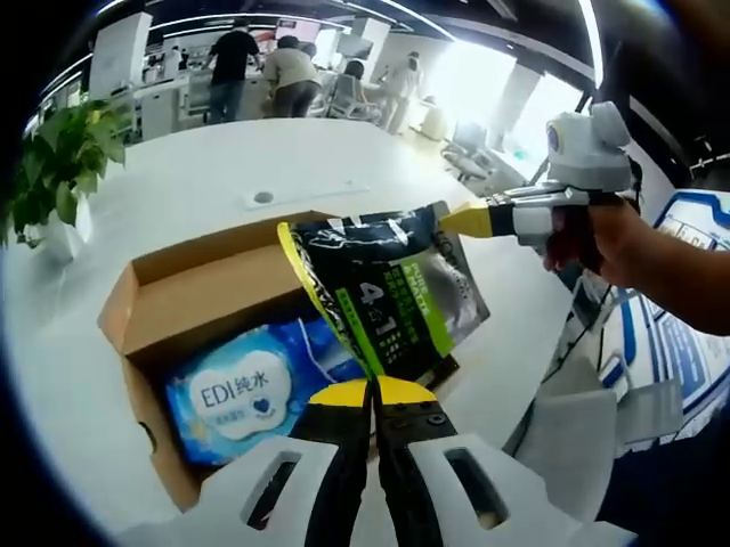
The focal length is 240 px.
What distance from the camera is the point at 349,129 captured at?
2.916 ft

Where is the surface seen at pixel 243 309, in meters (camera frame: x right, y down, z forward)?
(-0.116, 0.034, 0.190)

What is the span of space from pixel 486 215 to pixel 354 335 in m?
0.127

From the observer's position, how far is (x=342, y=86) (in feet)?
7.258

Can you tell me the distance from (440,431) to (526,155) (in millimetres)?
4248

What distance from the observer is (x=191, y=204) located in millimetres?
360

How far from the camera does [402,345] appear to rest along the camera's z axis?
13.7 centimetres

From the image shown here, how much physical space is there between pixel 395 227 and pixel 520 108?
4980 mm

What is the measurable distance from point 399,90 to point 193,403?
12.321 ft

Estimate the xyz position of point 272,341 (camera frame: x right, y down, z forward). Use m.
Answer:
(-0.096, 0.065, 0.205)

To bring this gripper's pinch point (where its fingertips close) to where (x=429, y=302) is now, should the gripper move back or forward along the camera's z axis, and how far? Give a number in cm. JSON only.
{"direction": "forward", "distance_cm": 4.1}

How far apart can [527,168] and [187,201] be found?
9.716 feet

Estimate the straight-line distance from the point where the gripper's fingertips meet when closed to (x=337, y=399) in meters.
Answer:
0.040

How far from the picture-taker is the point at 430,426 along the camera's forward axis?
0.068m

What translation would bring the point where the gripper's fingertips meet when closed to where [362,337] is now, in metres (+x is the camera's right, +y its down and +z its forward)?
(-0.004, -0.015, 0.001)

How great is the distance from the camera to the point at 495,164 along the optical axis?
1.988 metres

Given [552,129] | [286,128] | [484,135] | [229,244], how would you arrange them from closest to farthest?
[552,129] < [229,244] < [286,128] < [484,135]

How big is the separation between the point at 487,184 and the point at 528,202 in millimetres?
2619

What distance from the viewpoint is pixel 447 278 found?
0.602 feet

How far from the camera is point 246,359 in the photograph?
190mm

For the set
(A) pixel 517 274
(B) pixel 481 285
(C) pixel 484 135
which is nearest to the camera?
(B) pixel 481 285

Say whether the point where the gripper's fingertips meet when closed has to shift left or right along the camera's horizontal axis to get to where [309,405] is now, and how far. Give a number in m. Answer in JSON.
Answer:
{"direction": "left", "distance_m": 0.022}

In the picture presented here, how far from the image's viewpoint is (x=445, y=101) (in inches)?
142.62

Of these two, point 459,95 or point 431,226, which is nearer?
point 431,226

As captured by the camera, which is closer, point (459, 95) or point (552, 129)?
point (552, 129)

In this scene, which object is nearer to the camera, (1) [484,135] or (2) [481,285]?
(2) [481,285]

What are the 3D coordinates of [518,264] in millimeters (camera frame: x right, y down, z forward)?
(390, -18, 568)
